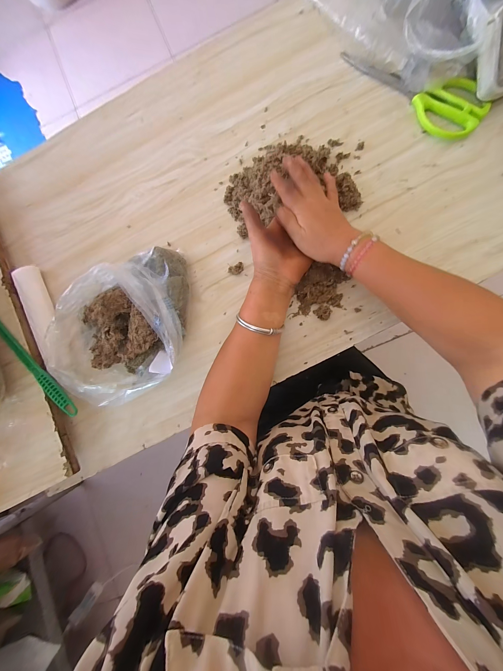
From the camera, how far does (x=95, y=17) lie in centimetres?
129.2

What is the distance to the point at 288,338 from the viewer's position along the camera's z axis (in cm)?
37.6

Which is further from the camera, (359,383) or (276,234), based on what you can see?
(359,383)

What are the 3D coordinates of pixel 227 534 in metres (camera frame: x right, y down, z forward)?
(-0.019, 0.157, 0.188)

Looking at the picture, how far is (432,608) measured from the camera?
0.412 ft

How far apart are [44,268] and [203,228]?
30.0 cm

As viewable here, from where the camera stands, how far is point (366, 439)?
0.242m

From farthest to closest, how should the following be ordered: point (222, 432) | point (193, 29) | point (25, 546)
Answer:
point (193, 29) → point (25, 546) → point (222, 432)

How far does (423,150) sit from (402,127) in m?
0.051

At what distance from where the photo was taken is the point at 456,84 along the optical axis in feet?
1.231

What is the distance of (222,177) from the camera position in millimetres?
412

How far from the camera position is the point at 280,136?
0.407 metres

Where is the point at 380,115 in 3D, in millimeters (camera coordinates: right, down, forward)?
(211, -359, 389)

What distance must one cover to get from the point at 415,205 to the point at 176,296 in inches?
15.57

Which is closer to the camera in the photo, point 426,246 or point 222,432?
point 222,432

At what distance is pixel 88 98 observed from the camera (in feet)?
4.336

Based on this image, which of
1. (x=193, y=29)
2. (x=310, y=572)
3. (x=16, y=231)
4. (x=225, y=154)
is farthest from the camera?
(x=193, y=29)

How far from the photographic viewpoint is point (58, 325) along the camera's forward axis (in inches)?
13.82

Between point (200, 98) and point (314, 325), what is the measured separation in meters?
0.458

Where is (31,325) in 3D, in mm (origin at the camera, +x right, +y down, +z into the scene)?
(-379, -17, 409)

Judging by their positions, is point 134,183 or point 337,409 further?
point 134,183

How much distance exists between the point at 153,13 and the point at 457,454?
2222 mm

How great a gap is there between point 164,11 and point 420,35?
1.722m
